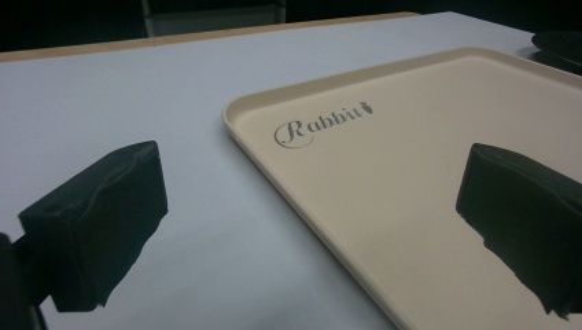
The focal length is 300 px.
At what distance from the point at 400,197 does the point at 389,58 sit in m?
0.262

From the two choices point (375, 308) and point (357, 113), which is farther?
point (357, 113)

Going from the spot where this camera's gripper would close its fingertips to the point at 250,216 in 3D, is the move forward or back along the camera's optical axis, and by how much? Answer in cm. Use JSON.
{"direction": "forward", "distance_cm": 5.6}

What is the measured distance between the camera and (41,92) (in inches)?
9.91

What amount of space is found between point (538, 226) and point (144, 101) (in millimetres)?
269

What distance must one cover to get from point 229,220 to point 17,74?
272 millimetres

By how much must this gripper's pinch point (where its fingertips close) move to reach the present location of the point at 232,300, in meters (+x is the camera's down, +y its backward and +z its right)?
(0.062, -0.019, -0.030)

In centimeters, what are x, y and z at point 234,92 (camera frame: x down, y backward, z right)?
(-6.8, -27.8, -5.3)

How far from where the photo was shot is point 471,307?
0.130m

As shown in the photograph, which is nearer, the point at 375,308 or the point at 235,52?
the point at 375,308

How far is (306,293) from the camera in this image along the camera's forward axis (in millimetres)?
131

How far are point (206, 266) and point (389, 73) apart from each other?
27.8cm

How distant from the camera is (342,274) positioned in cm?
14.0

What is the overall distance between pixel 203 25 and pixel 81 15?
1.865ft

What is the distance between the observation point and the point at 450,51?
1.226 ft

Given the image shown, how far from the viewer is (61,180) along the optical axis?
0.174 m

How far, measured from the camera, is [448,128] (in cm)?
24.9

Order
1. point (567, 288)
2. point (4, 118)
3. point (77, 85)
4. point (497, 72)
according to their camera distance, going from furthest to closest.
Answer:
point (497, 72), point (77, 85), point (4, 118), point (567, 288)

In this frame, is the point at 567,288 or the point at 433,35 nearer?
the point at 567,288

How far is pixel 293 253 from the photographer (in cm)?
14.7

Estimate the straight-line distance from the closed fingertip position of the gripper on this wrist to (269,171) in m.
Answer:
0.073

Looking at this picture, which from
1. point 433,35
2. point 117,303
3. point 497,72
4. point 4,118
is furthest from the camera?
point 433,35

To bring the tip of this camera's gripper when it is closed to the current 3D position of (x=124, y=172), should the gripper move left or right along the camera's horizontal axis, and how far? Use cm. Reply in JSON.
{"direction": "left", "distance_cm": 4.1}

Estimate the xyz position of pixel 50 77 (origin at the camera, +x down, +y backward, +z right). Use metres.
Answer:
(-0.081, -0.275, -0.225)

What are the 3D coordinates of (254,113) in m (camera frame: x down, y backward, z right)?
(-0.042, -0.244, -0.030)

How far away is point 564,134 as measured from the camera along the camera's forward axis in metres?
0.254
